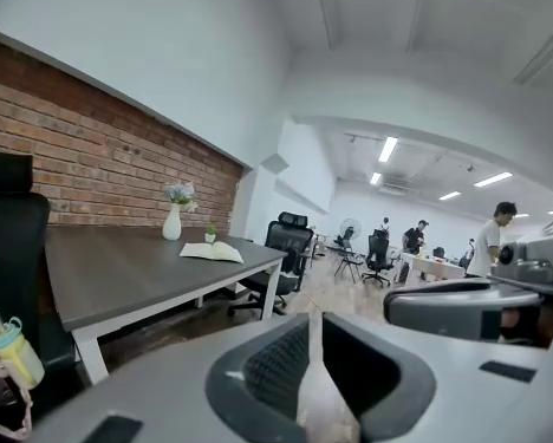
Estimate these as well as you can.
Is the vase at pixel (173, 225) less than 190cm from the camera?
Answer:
yes
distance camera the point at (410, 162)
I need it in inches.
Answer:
140.3in
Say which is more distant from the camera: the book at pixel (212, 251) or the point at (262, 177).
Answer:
the point at (262, 177)
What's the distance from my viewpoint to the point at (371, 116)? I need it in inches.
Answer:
57.3in
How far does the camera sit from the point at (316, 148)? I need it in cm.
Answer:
349.0cm
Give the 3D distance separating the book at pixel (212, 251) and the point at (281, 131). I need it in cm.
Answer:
140.0cm
